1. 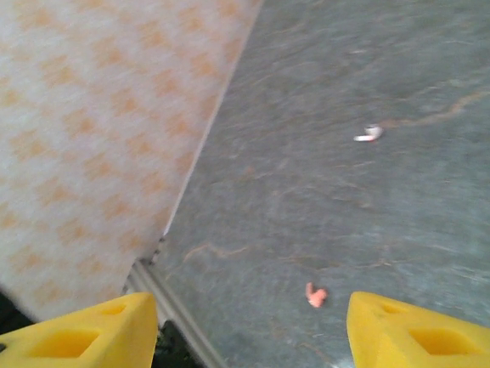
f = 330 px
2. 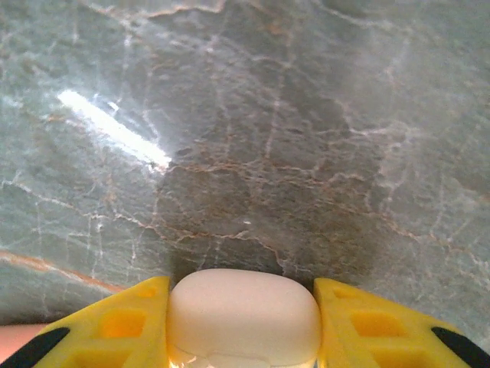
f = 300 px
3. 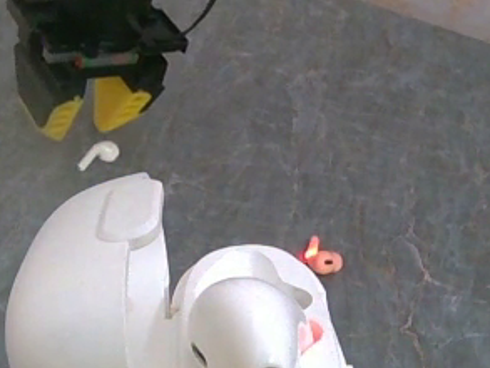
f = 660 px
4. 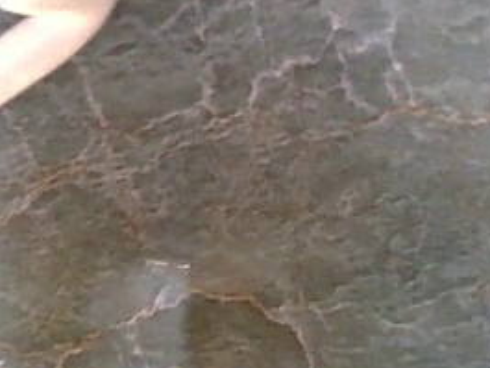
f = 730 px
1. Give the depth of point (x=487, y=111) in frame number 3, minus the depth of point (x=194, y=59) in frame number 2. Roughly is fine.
515 mm
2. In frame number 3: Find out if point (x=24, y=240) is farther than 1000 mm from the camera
No
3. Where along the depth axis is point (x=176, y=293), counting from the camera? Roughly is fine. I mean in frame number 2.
80 mm
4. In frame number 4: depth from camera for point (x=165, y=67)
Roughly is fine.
81 mm
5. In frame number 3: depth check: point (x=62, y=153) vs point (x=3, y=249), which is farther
Point (x=62, y=153)
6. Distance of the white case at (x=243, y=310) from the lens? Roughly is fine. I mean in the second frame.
75 mm
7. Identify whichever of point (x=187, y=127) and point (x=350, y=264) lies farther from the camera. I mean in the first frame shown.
Point (x=187, y=127)
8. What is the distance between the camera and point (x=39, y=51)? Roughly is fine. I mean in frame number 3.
414 mm
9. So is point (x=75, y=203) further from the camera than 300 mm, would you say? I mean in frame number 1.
Yes
